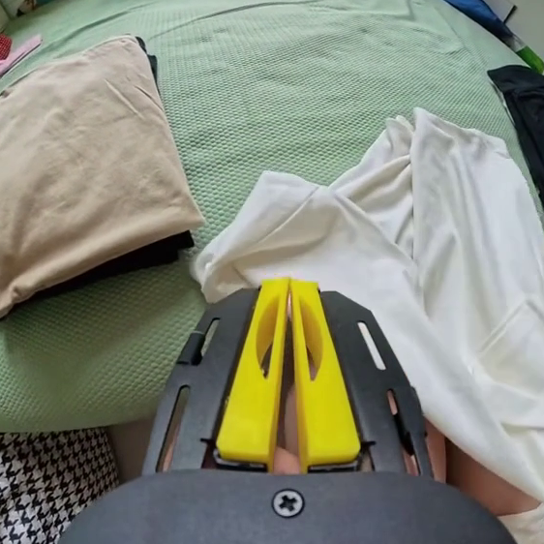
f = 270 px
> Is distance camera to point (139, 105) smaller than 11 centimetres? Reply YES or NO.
NO.
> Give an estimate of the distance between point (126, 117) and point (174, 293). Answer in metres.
That's roughly 0.192 metres.
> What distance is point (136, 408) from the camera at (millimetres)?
Looks like 253 millimetres.
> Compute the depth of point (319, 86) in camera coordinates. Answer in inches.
I'd estimate 13.7 inches.
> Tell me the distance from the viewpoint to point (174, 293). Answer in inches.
Estimated at 10.3 inches.
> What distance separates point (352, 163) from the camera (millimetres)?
It's about 307 millimetres away.
